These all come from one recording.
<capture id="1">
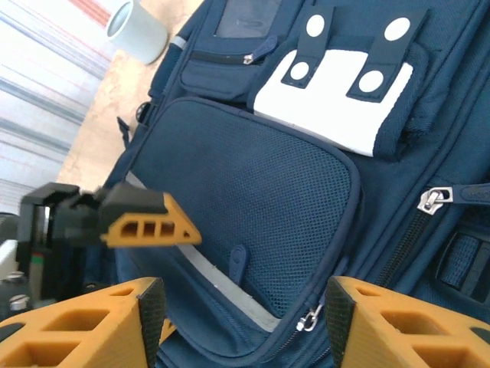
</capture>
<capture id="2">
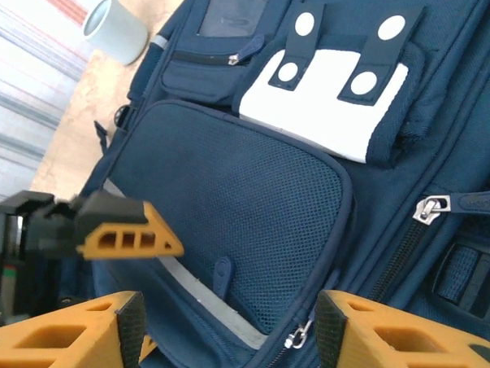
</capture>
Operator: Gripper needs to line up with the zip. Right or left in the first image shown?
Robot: right
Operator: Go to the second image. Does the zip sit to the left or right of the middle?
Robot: right
